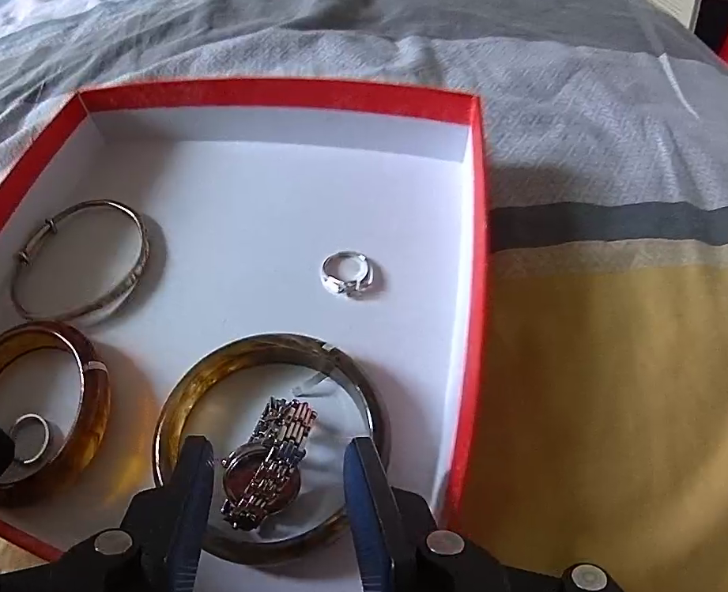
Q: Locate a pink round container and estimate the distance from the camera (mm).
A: I don't see any pink round container in this image.
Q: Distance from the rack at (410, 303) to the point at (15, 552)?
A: The camera can't see the rack from here.
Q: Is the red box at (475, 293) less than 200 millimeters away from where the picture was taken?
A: yes
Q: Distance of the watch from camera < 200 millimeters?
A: yes
